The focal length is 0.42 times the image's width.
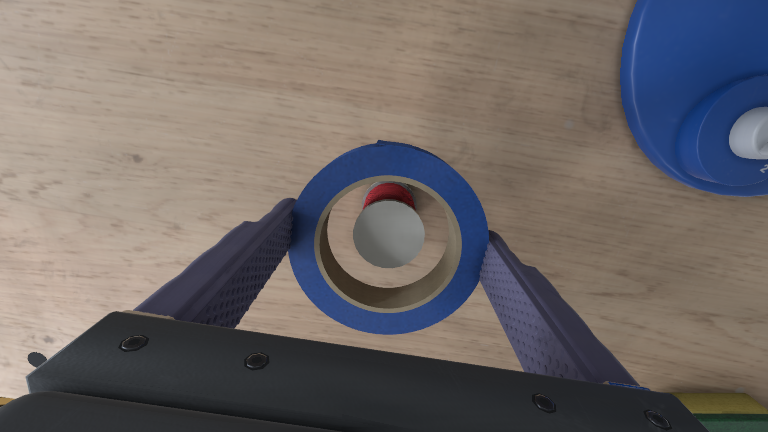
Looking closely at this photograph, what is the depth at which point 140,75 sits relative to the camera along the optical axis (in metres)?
0.250

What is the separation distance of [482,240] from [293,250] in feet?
0.345

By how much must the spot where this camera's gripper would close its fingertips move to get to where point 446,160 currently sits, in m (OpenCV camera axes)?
(0.046, -0.053, 0.056)

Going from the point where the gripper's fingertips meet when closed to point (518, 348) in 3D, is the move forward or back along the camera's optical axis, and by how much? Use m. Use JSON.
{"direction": "back", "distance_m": 0.072}

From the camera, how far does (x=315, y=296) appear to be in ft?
0.654

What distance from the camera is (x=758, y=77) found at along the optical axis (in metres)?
0.210

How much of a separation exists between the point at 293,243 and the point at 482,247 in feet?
0.345

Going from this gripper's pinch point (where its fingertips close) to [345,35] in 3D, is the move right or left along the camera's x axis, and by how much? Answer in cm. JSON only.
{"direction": "left", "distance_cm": 3.0}

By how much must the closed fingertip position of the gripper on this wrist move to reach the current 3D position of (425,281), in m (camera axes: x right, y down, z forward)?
(0.023, 0.031, 0.007)

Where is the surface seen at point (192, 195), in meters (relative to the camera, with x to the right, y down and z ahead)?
(-0.155, -0.017, 0.276)

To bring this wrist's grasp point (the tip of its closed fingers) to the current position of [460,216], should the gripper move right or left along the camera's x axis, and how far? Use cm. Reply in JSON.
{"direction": "right", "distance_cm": 3.8}

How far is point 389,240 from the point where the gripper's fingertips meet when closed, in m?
0.005

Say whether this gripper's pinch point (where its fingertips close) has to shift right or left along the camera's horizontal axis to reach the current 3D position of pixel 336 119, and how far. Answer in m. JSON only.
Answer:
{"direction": "left", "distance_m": 0.039}

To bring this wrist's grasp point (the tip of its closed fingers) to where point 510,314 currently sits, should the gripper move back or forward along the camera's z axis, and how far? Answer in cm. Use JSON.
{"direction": "back", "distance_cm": 6.0}

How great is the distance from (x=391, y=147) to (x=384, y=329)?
10.8 cm

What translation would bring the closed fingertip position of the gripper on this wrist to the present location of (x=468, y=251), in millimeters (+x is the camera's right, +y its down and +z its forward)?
(44, 10, -18)

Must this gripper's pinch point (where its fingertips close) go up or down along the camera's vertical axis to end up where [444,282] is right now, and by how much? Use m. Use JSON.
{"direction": "down", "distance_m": 0.028}

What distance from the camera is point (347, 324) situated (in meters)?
0.205

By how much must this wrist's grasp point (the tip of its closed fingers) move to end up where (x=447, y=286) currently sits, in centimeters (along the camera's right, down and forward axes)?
(3.4, 3.0, -1.2)

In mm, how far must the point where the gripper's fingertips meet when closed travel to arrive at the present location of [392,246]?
9
